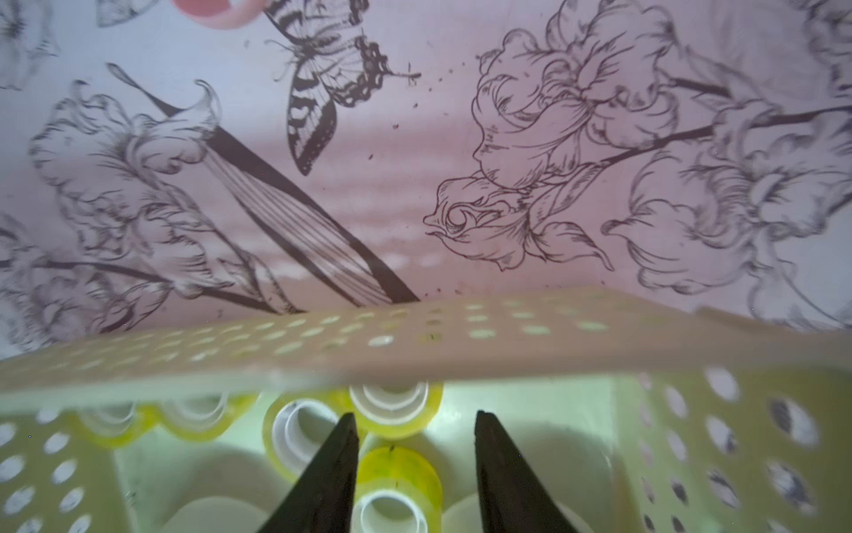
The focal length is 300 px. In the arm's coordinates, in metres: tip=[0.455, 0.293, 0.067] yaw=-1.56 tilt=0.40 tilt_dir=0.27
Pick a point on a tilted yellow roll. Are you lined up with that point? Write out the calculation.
Tilted yellow roll: pixel (396, 475)
Going straight down, the gripper lands at: (428, 382)
Gap right in the image ≈ -0.015 m
Gap up in the image ≈ -0.046 m
Image right, in the arm's axes = (cos(yaw), sin(yaw)) = (cos(-1.56), sin(-1.56)) = (0.011, -1.000)
Image up, in the arm's axes = (-sin(yaw), cos(yaw)) = (1.000, 0.011)
Move = gap right * image right + gap up * image up = -0.015 * (0.011, -1.000) + (-0.046) * (1.000, 0.011) = (-0.046, 0.014) m
Goal = tip + move = (0.455, 0.293) + (-0.046, 0.014) = (0.409, 0.307) m
Length of the move = sqrt((-0.046)^2 + 0.014^2) = 0.048 m
Lined up (within 0.02 m)? 0.048 >= 0.02, so no
